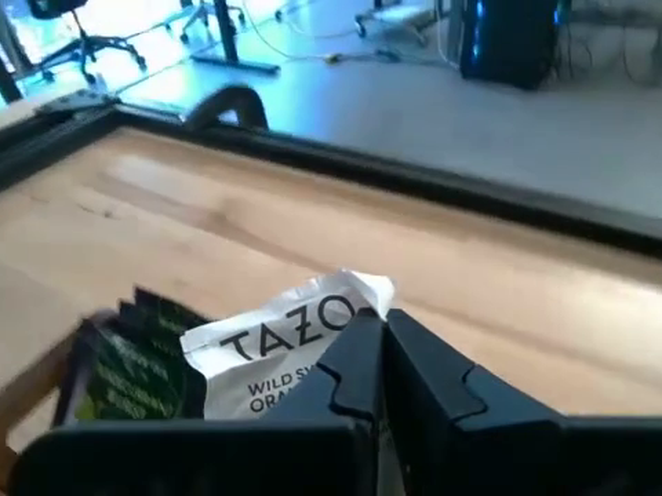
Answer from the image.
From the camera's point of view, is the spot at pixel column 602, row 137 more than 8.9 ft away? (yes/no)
no
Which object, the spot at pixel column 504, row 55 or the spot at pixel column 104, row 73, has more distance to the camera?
the spot at pixel column 104, row 73
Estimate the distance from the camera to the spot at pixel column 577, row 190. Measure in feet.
about 6.0 ft
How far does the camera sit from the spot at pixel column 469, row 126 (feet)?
about 7.6 ft
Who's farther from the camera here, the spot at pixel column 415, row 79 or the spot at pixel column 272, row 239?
the spot at pixel column 415, row 79
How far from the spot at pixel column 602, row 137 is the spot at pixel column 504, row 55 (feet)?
about 2.6 ft
